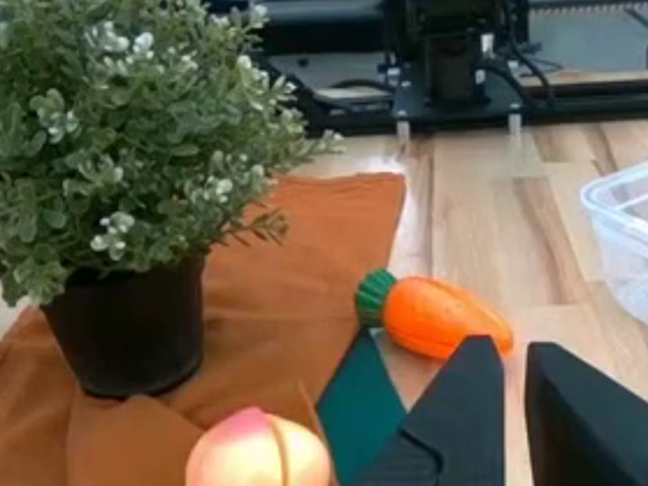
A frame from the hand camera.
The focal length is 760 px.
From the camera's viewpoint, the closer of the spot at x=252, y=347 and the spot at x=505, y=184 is the spot at x=252, y=347.
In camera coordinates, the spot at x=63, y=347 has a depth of 381 mm.
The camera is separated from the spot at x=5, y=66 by 289 mm.
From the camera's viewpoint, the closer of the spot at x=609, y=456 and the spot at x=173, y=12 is the spot at x=609, y=456.
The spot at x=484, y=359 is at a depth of 99 mm.
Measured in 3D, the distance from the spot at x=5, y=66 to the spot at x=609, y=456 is 275 mm.
